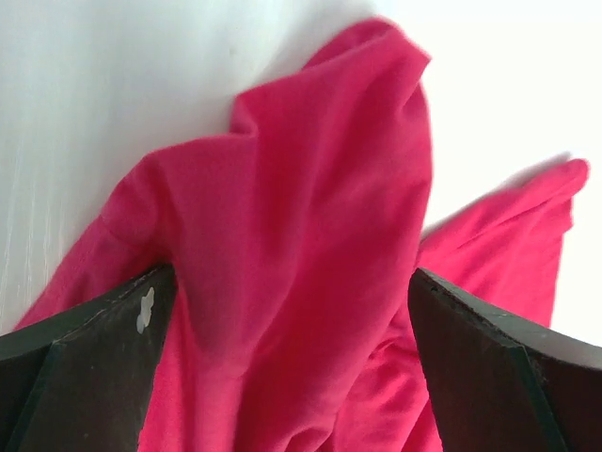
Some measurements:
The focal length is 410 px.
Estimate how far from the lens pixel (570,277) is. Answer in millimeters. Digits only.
314
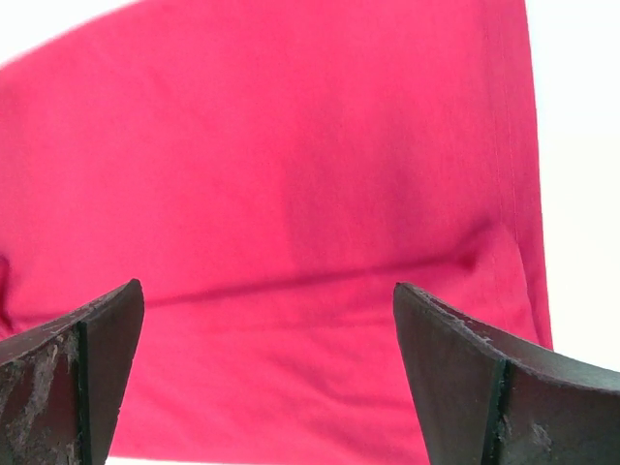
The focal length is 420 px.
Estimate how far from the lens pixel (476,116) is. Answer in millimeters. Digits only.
229
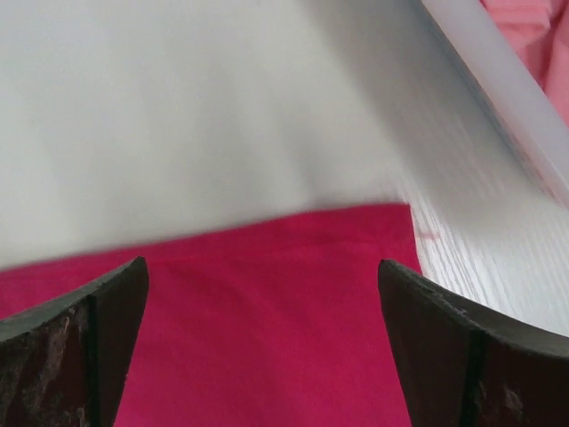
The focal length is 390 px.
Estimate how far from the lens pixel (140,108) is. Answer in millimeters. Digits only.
253
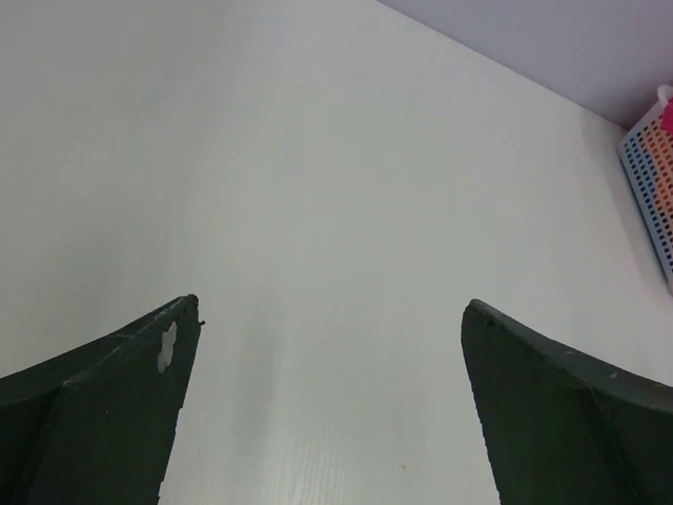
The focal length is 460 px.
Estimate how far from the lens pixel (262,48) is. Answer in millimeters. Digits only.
505
